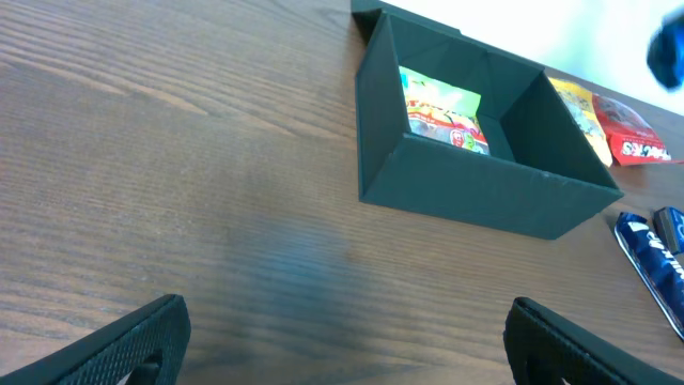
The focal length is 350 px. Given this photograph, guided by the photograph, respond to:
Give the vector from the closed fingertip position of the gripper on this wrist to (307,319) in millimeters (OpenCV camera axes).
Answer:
(-23, 44, 120)

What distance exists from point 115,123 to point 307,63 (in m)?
0.203

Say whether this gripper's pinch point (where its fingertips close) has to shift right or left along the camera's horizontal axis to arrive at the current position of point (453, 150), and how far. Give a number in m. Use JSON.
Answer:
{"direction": "right", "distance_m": 0.075}

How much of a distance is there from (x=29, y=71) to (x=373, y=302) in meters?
0.304

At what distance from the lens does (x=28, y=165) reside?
21.4cm

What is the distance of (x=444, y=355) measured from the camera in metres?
0.230

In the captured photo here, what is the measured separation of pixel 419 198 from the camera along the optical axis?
28.3 cm

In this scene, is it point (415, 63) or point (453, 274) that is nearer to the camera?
point (453, 274)

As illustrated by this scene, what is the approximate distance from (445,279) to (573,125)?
8.06 inches

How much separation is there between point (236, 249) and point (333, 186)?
96 mm

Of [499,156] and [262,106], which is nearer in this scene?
[262,106]

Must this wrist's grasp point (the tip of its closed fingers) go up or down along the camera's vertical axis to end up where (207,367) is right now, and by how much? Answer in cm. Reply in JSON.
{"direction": "down", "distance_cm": 5.8}

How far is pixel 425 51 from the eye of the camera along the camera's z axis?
1.218 ft

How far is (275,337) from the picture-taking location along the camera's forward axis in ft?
0.664

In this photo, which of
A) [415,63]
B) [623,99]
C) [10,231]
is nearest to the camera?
[10,231]

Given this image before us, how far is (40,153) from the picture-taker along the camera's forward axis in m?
0.221

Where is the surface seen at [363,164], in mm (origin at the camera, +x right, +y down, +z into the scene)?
(16, -25, 304)

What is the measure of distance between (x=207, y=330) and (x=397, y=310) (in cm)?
12.1

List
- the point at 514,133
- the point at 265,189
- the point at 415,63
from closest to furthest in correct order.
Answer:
the point at 265,189, the point at 415,63, the point at 514,133

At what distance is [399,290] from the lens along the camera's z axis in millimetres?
249

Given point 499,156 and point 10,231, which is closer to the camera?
point 10,231

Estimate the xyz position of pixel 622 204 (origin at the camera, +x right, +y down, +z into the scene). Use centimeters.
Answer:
(34.5, 1.4, 42.7)

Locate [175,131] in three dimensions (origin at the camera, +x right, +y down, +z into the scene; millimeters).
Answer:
(-131, -48, 268)

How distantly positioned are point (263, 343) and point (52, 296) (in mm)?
112

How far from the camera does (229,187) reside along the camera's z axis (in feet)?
0.831

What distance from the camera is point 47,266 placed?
0.185 meters

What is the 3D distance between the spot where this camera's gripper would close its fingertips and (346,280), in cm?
14.7
